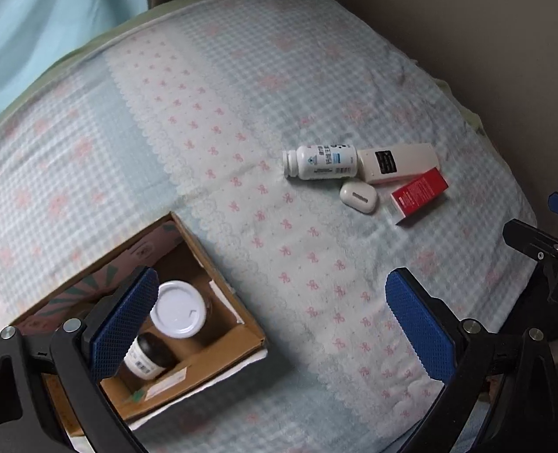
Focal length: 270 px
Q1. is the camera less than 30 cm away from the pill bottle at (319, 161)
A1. No.

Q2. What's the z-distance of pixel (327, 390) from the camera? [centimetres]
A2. 31.8 cm.

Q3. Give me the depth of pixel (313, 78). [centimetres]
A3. 43.7 cm.

